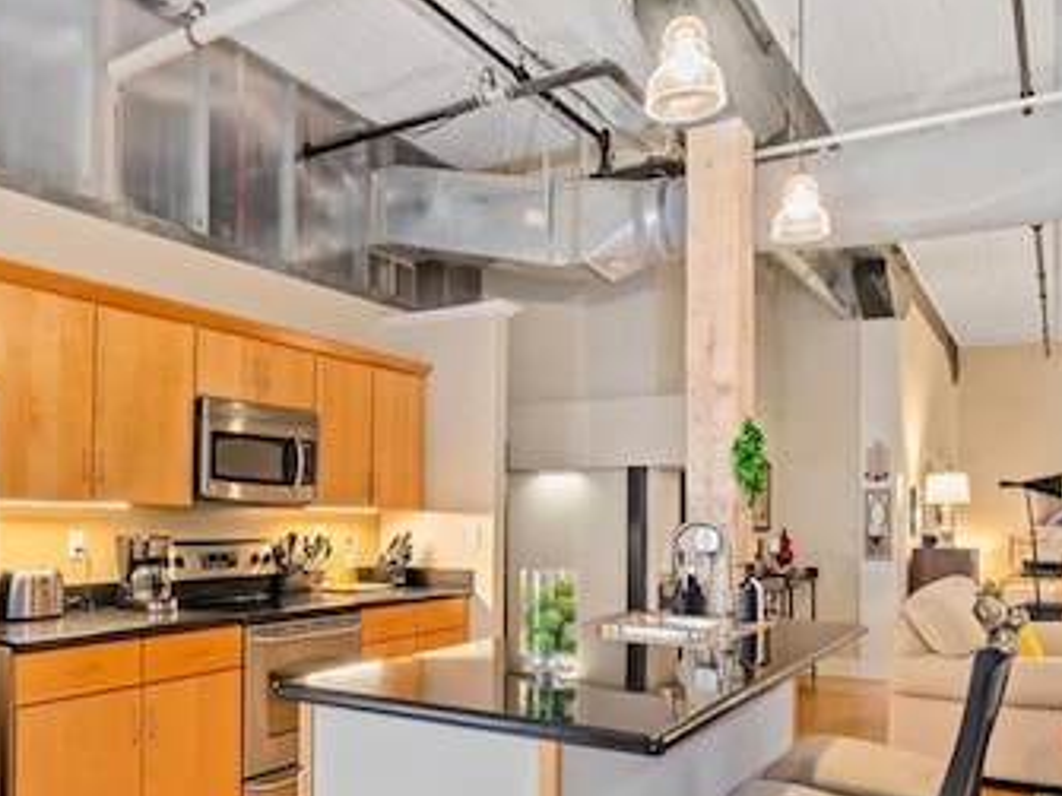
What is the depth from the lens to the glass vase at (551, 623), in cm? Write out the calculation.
Opposite edges: (548, 567), (547, 675)
Actual size across the view ≈ 24.9 cm
Size in pixels = √((548 - 547)² + (675 - 567)²) = 108 px
Focal length ≈ 1010 px
Depth = focal length × actual size / size in pixels = 1010 × 24.9 / 108 = 232.9 cm
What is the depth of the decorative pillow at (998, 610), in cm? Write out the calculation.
Opposite edges: (998, 583), (998, 644)
Actual size across the view ≈ 29.3 cm
Size in pixels = 644 - 583 = 61 px
Depth = focal length × actual size / size in pixels = 1010 × 29.3 / 61 = 485.1 cm
